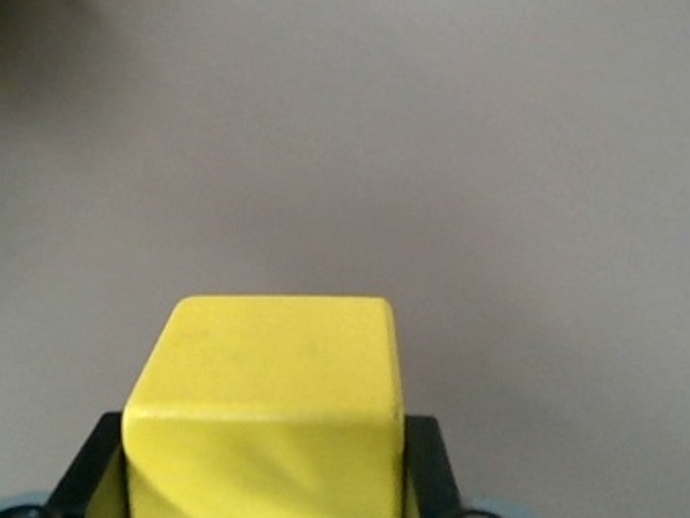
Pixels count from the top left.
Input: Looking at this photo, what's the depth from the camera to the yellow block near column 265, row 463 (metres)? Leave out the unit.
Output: 0.139
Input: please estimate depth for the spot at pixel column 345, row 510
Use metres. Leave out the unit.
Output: 0.142
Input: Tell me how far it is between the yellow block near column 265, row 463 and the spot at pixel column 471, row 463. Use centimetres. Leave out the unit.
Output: 32.6
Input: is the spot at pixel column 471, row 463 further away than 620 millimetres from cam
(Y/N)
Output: N.
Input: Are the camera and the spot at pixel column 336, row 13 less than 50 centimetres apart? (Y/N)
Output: Y.
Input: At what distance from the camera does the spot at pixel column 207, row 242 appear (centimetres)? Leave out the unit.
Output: 42.5
